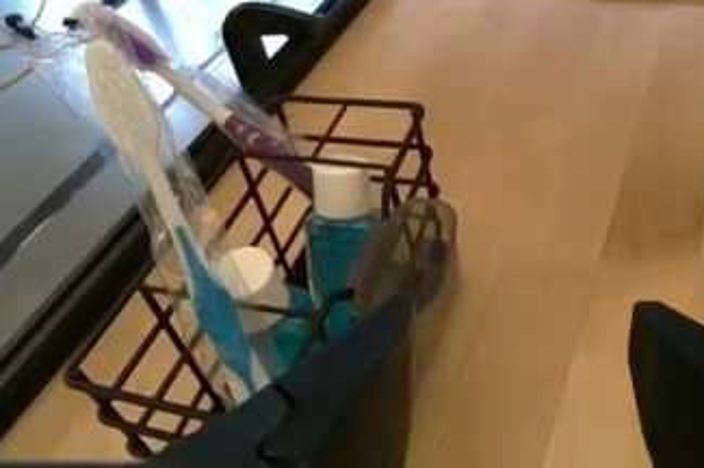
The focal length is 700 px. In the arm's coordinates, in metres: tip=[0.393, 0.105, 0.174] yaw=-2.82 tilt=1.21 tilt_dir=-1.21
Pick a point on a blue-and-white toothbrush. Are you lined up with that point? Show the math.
Blue-and-white toothbrush: at (131, 115)
Where the gripper would land if lowered vertically: below the image
Offset right in the image: about -0.101 m
Offset up in the image: about 0.087 m
Image right, in the arm's axes = (cos(yaw), sin(yaw)) = (cos(-2.82), sin(-2.82)) = (-0.949, -0.316)
Image up, in the arm's axes = (-sin(yaw), cos(yaw)) = (0.316, -0.949)
Move = offset right * image right + offset up * image up = -0.101 * (-0.949, -0.316) + 0.087 * (0.316, -0.949) = (0.123, -0.051) m
Target = tip + move = (0.393, 0.105) + (0.123, -0.051) = (0.516, 0.054) m
Length of the move = sqrt(0.123^2 + (-0.051)^2) = 0.133 m
Lined up (within 0.02 m)? 0.133 >= 0.02, so no
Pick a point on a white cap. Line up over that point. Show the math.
White cap: at (343, 202)
Where the gripper would land if lowered vertically: below the image
Offset right in the image: about -0.065 m
Offset up in the image: about 0.139 m
Image right, in the arm's axes = (cos(yaw), sin(yaw)) = (cos(-2.82), sin(-2.82)) = (-0.949, -0.316)
Image up, in the arm's axes = (-sin(yaw), cos(yaw)) = (0.316, -0.949)
Move = offset right * image right + offset up * image up = -0.065 * (-0.949, -0.316) + 0.139 * (0.316, -0.949) = (0.106, -0.111) m
Target = tip + move = (0.393, 0.105) + (0.106, -0.111) = (0.499, -0.006) m
Length of the move = sqrt(0.106^2 + (-0.111)^2) = 0.153 m
Lined up before the move (within 0.02 m)? 0.153 >= 0.02, so no
